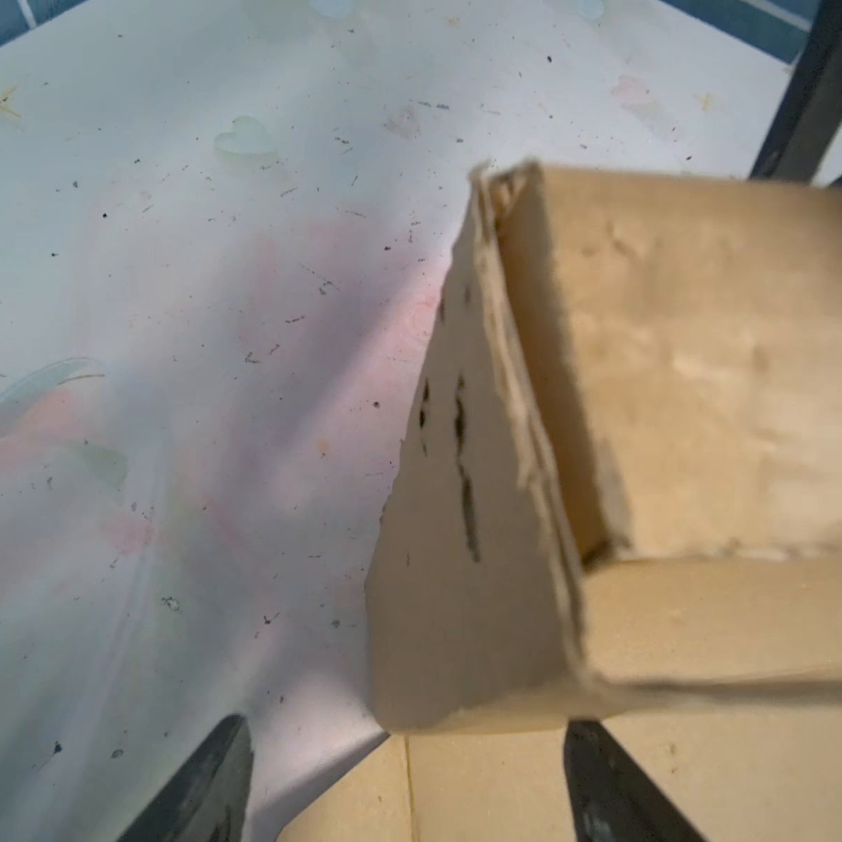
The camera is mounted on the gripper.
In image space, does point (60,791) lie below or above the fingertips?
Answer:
Below
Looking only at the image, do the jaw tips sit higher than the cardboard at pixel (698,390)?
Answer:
No
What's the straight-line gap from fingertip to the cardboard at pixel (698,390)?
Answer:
Approximately 3.1in
